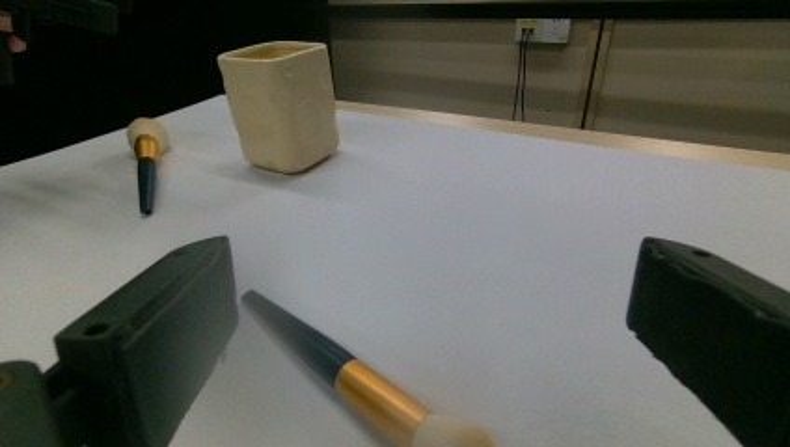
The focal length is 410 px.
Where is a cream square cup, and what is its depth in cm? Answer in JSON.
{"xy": [280, 103], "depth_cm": 35.1}
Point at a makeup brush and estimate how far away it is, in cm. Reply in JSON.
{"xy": [144, 159], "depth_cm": 40.5}
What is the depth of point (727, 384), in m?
0.068
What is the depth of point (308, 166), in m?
0.397
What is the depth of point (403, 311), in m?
0.231
